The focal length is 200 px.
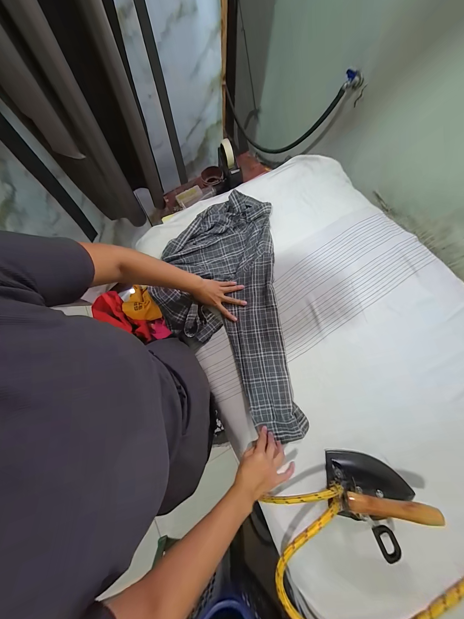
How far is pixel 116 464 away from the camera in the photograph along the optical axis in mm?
204

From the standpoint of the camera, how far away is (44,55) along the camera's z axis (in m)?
0.395

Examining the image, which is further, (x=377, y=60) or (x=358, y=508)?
(x=377, y=60)

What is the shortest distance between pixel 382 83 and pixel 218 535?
173.5cm

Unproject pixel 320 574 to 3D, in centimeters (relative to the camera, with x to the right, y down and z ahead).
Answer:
(19.6, 58.6, 46.0)

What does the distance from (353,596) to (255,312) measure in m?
0.661

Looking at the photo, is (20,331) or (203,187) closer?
(20,331)

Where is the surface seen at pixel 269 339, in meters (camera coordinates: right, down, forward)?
(0.111, 0.089, 0.609)

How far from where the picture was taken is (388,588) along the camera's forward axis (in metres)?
0.439

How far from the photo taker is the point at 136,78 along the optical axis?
2.050 feet

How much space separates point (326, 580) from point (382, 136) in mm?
1814

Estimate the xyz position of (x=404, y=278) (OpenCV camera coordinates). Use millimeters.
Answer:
(517, -95, 614)

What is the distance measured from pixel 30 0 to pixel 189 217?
47.8cm

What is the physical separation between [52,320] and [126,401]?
0.373 ft

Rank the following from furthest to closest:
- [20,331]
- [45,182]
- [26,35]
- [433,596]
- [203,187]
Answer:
[203,187]
[45,182]
[433,596]
[26,35]
[20,331]

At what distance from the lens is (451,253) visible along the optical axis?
26.74 inches

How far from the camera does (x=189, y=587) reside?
29.9 cm

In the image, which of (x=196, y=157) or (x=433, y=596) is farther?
(x=196, y=157)

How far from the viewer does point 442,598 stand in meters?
0.421

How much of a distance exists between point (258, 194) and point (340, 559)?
1.033 meters

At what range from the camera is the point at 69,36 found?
477mm

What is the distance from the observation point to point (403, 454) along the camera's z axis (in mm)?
560

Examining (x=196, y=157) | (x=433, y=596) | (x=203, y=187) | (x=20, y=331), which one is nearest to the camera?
(x=20, y=331)
